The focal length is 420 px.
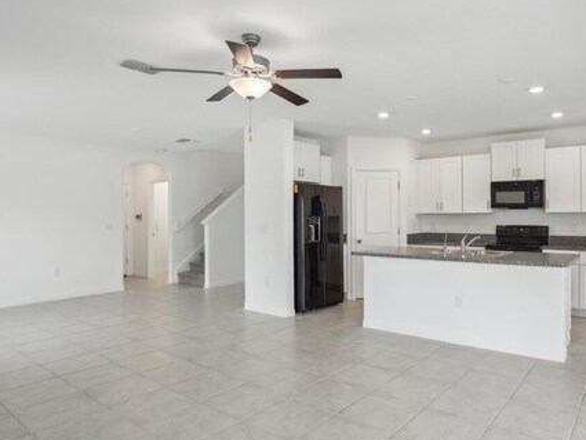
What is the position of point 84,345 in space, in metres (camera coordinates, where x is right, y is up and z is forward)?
(-2.10, -1.29, 4.65)

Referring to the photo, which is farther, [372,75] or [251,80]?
[372,75]

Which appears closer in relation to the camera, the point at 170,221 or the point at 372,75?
the point at 372,75

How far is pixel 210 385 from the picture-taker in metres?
3.37

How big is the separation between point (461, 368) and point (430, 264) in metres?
1.20

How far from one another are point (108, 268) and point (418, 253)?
5662 millimetres

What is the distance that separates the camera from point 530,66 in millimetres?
3259

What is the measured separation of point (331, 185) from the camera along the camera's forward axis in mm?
6467

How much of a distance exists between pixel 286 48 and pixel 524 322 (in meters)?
3.15

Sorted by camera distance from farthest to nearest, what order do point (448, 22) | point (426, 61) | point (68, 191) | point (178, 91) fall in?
1. point (68, 191)
2. point (178, 91)
3. point (426, 61)
4. point (448, 22)

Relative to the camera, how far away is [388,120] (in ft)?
17.4

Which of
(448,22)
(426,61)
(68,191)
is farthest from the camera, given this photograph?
(68,191)

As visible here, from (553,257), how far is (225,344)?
3.45 m

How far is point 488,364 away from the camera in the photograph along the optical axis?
3455 mm

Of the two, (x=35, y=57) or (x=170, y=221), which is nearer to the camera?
(x=35, y=57)

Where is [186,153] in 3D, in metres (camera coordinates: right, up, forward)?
(-2.07, 1.33, 8.83)

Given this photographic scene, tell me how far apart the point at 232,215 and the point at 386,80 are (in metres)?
5.38

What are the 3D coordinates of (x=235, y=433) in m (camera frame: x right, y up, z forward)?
(-0.33, -1.29, 2.59)

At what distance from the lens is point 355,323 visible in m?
5.05

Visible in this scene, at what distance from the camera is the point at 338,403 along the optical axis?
2.90 metres

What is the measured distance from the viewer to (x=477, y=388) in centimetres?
299

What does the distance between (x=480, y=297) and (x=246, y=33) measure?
10.2ft

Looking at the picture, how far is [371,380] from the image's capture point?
129 inches
